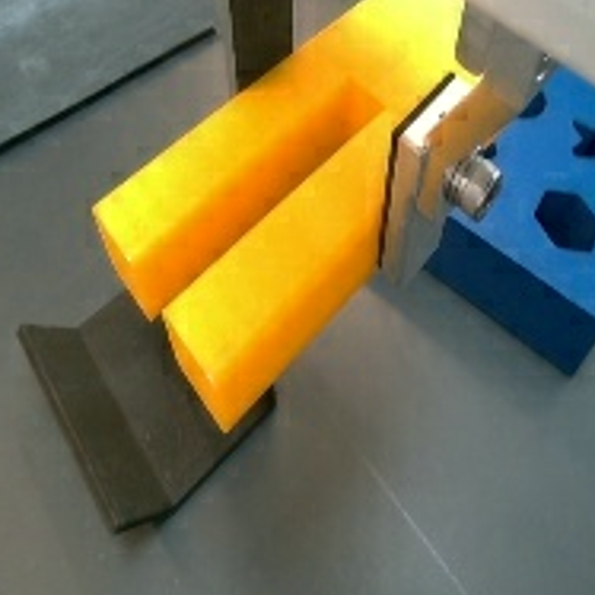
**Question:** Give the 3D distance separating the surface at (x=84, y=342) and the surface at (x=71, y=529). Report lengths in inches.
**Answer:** 3.6

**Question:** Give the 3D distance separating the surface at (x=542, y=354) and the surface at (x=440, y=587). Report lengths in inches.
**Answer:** 5.5

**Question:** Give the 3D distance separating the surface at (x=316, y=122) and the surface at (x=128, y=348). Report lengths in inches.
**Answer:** 8.9

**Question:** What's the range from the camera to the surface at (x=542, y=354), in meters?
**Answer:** 0.336

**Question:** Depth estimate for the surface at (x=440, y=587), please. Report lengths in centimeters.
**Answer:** 27.6

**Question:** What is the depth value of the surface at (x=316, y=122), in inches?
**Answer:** 5.9

